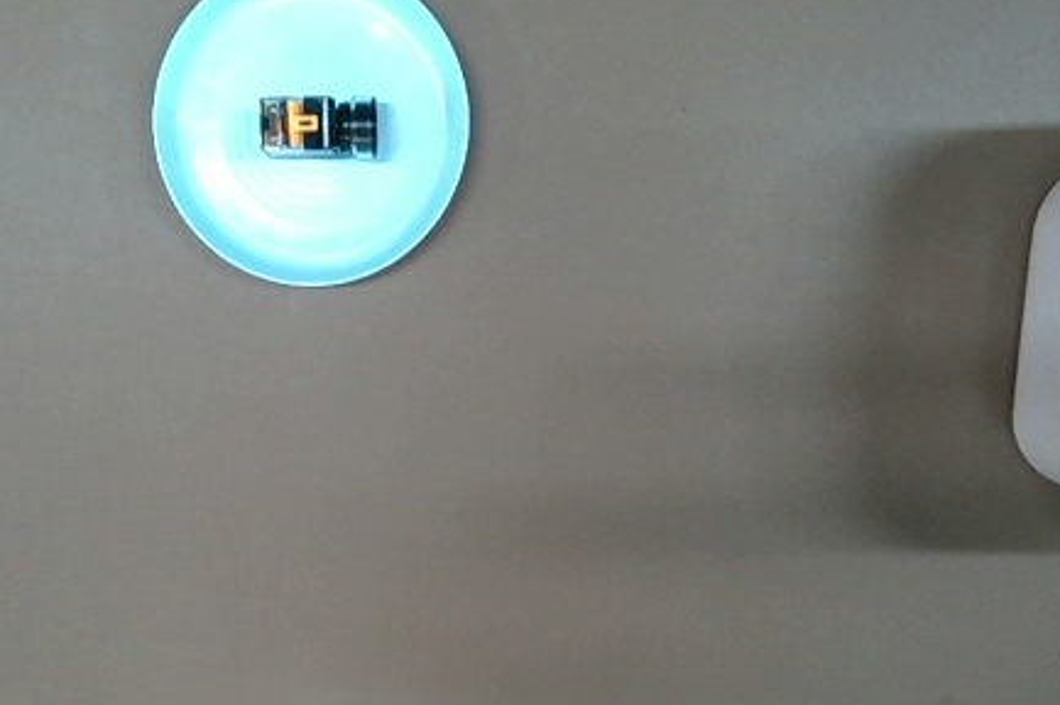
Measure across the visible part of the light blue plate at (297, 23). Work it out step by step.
Physical size ≈ 18.5 cm
Opposite edges: (153, 121), (468, 121)
Apparent size = 468 - 153 = 315 px
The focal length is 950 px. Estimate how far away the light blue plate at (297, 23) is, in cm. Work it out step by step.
Depth = focal length * physical size / apparent size = 950 * 18.5 / 315 = 55.8 cm
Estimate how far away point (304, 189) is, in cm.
57.3
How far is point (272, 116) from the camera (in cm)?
53.4
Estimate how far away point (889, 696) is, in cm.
62.0
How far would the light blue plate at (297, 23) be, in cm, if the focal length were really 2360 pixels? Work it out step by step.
Depth = focal length * physical size / apparent size = 2360 * 18.5 / 315 = 138.6 cm
